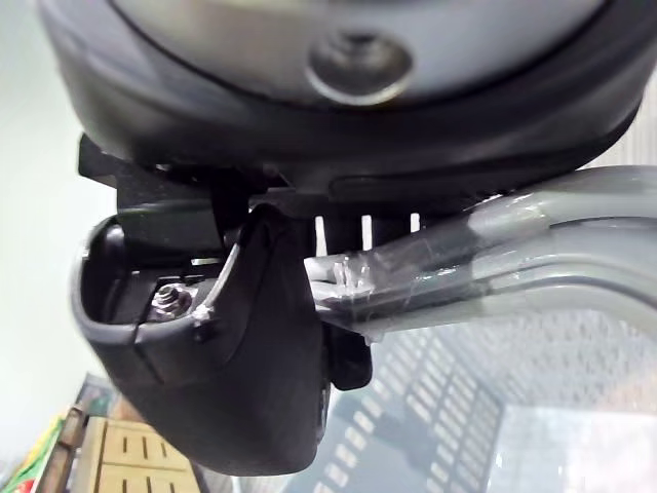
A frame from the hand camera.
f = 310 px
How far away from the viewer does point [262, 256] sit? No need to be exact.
6 cm
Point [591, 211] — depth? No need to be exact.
6 cm
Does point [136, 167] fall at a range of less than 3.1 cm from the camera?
no
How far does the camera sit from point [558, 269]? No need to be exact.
6 cm
